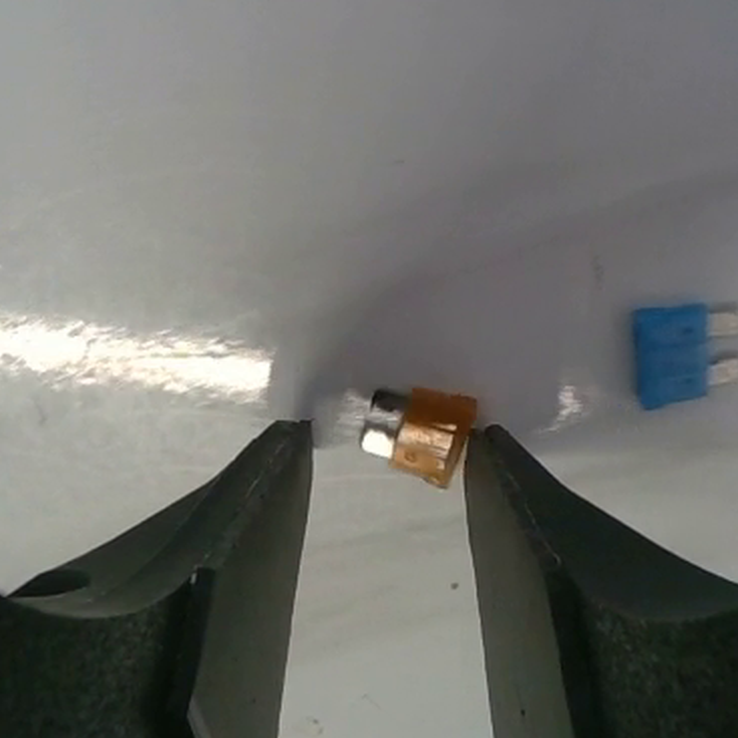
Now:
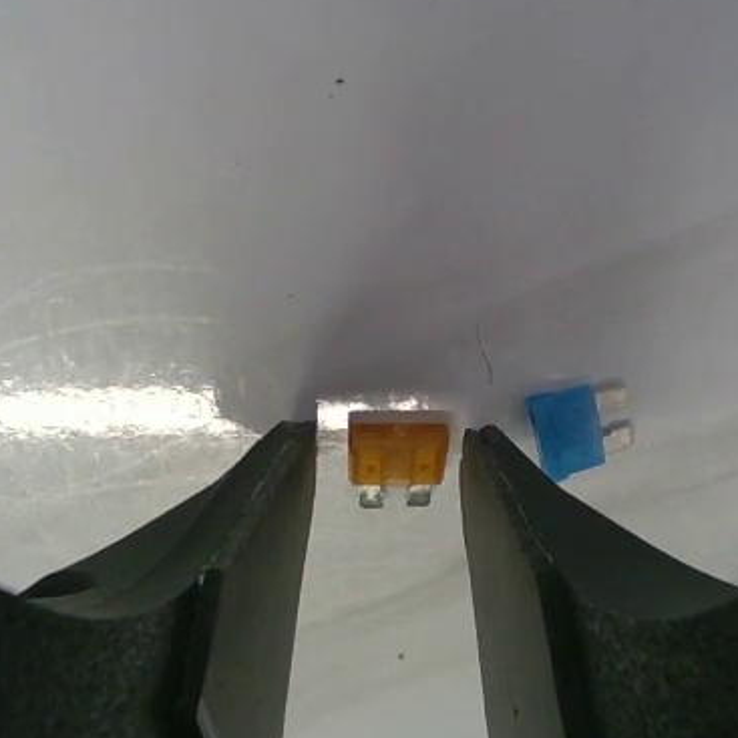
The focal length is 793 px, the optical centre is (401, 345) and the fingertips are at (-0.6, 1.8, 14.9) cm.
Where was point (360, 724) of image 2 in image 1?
[401, 655]
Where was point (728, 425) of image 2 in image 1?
out of view
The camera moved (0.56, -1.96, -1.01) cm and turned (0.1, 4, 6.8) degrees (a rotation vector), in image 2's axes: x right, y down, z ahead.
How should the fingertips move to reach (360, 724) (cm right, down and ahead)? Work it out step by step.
In image 1: (401, 655)
Lens distortion: small
Without the rotation = (401, 655) rotated by (-0.1, -4, -6.8) degrees = (383, 658)
Shift in y = 658 - 724 = -66 px
Pixels from centre = 658 - 345 = 313 px
Depth = (focal length · move down - pixels from centre · move ahead) / shift = (793 · (-1.96) - 313 · (-1.01)) / (-66) = (-1554.28 - (-316.13)) / (-66) = -1238.15 / (-66) = 18.8 cm
Right of the camera = (x - centre x) · depth / focal length = (360 - 401) · 18.8 / 793 = -1.0 cm
Down from the camera = (y - centre y) · depth / focal length = (724 - 345) · 18.8 / 793 = 9.0 cm
From the fingertips = (right, down, depth) - fingertips = (-1.0, 9.0, 18.8) - (-0.6, 1.8, 14.9) = (-0.4, 7.2, 3.9) cm
Between the fingers? no
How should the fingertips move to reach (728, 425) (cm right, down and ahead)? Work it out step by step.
In image 1: out of view, so can't triangulate
Depth by eye ≈ 15.4 cm
Right of the camera = (x - centre x) · depth / focal length = (728 - 401) · 15.4 / 793 = 6.4 cm
Down from the camera = (y - centre y) · depth / focal length = (425 - 345) · 15.4 / 793 = 1.6 cm
From the fingertips = (right, down, depth) - fingertips = (6.4, 1.6, 15.4) - (-0.6, 1.8, 14.9) = (7.0, -0.2, 0.5) cm
Between the fingers? no
